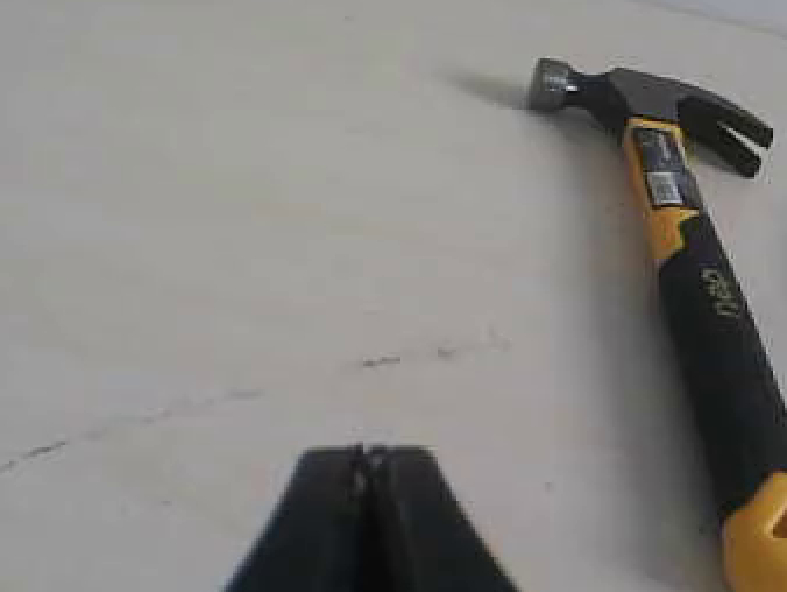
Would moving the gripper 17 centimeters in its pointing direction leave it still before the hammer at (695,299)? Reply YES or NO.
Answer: YES
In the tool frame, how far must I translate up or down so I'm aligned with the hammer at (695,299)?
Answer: down: 9.4 centimeters
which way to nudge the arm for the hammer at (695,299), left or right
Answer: right
